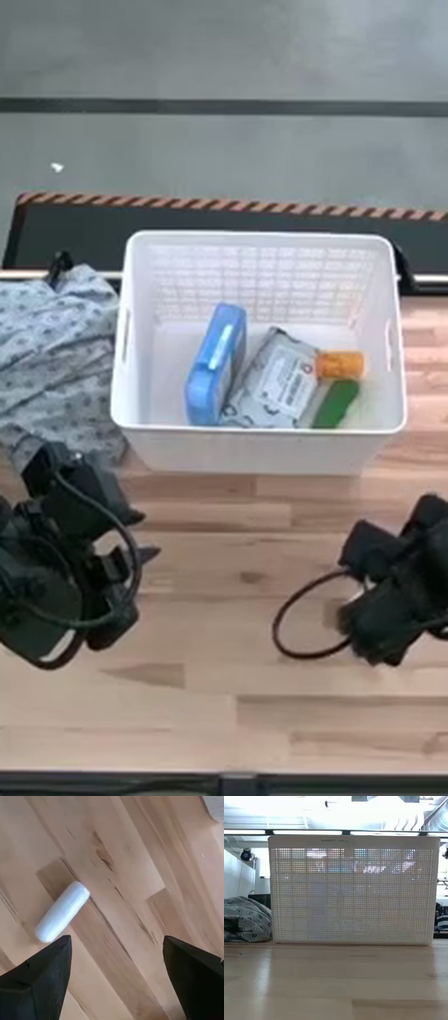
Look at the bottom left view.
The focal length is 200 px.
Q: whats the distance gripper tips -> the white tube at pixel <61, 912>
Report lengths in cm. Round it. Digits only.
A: 13
